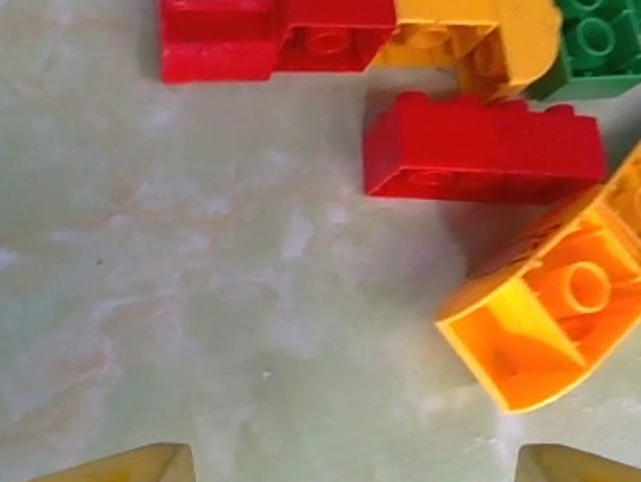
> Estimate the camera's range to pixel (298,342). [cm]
21.3 centimetres
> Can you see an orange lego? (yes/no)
Yes
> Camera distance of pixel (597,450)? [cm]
23.1 centimetres
